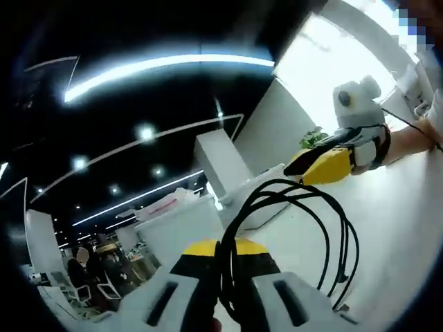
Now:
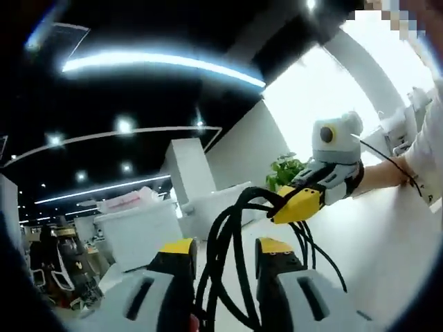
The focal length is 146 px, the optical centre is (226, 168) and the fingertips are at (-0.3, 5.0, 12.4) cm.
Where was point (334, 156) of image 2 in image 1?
[358, 120]
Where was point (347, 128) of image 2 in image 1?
[364, 91]
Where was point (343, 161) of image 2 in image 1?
[368, 123]
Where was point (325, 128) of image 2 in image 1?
[342, 92]
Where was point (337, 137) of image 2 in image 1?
[356, 99]
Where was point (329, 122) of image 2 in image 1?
[345, 86]
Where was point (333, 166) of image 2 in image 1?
[358, 130]
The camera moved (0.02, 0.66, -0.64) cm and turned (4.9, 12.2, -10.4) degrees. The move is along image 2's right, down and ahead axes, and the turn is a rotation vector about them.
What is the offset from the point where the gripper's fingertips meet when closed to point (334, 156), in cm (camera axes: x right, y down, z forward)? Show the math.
In image 1: (358, 120)
Lens distortion: too large to triangulate
Depth ≈ 16.8 cm
Right of the camera ≈ 15.6 cm
Down from the camera ≈ -1.7 cm
Offset = (right, down, depth) − fingertips = (15.6, -1.7, 16.8) − (-0.3, 5.0, 12.4) = (15.9, -6.7, 4.4) cm
If I closed now, would that point be between the fingertips? no
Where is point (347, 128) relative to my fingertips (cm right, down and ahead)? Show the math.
In image 1: (364, 91)
Lens distortion: too large to triangulate
Depth ≈ 14.4 cm
Right of the camera ≈ 16.6 cm
Down from the camera ≈ -5.4 cm
Offset = (right, down, depth) − fingertips = (16.6, -5.4, 14.4) − (-0.3, 5.0, 12.4) = (16.9, -10.4, 2.0) cm
If I closed now, would that point be between the fingertips? no
